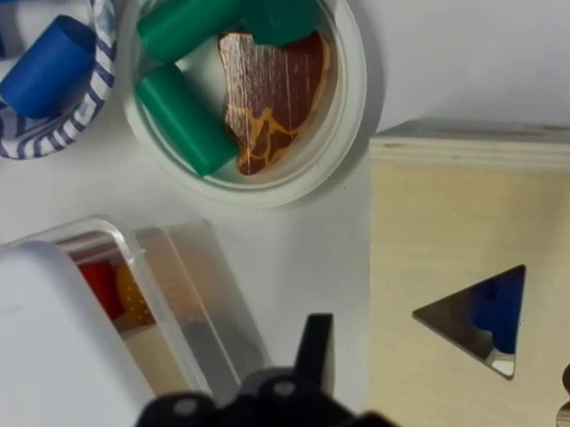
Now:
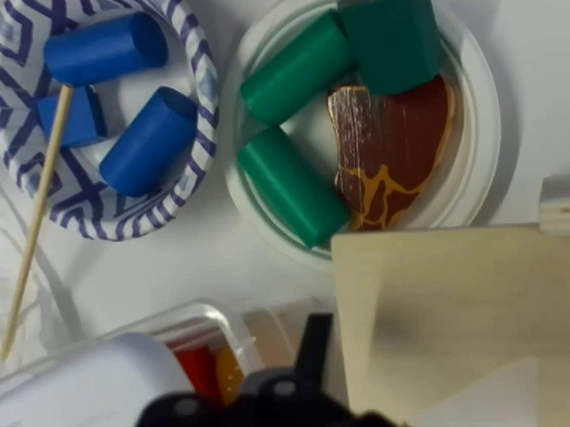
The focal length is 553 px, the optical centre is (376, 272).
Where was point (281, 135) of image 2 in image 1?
[176, 72]
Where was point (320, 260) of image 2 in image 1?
[212, 188]
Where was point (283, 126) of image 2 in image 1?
[178, 63]
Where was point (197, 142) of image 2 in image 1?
[96, 73]
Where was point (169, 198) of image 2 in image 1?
[69, 122]
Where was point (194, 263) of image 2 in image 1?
[95, 184]
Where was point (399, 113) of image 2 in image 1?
[282, 62]
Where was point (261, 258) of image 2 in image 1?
[159, 183]
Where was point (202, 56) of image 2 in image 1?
out of view
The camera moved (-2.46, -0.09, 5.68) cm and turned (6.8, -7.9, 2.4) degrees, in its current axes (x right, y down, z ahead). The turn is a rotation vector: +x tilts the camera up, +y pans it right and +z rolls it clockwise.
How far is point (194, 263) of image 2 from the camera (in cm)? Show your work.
Same point in image 1: (95, 184)
Lens distortion: small
Corrected for the turn = (95, 184) rotated by (-6.8, 7.9, -2.4) degrees = (186, 263)
Parallax in x = 186 − 194 = -8 px, too small to triangulate
Estimated depth ≈ 34.3 cm
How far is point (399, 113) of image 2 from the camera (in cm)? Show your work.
Same point in image 1: (282, 62)
Lens distortion: small
Corrected for the turn = (282, 62) rotated by (-6.8, 7.9, -2.4) degrees = (354, 139)
Parallax in x = 354 − 399 = -45 px
Pixels from centre = 354 − 376 = -22 px
Depth = (focal length × move right − pixels from centre × move ahead) / parallax = (553 × (-2.46) − (-22) × 5.68) / (-45) = (-1360.38 − (-124.96)) / (-45) = -1235.42 / (-45) = 27.5 cm
